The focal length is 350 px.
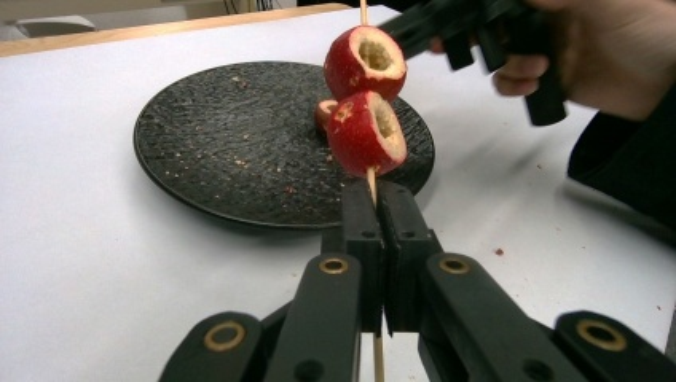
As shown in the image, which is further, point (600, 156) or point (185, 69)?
point (185, 69)

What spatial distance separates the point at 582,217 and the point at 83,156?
1.159ft

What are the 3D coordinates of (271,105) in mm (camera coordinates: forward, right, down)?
(290, -56, -72)

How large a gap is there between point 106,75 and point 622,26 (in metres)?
0.392

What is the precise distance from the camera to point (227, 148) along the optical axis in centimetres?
23.9

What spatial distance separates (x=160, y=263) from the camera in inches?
7.07

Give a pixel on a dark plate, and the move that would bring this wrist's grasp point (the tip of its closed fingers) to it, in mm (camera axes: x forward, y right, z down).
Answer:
(208, 150), offset (118, -97, -35)

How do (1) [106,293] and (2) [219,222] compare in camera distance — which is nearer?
(1) [106,293]

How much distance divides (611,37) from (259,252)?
0.246 meters

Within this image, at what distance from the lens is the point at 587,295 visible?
20.0 cm

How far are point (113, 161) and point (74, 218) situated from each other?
0.052 m

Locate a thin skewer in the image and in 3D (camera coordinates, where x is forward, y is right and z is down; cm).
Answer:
(370, 182), at (11.5, 1.1, -0.3)

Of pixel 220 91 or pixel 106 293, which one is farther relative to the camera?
pixel 220 91

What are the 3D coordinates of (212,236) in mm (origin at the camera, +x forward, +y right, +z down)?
(196, -71, 26)

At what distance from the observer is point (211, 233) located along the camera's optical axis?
0.198 m

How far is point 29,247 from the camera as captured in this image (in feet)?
0.577

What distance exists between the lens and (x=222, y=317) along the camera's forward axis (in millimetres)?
61

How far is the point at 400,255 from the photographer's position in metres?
0.077

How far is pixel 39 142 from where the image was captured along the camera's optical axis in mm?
234
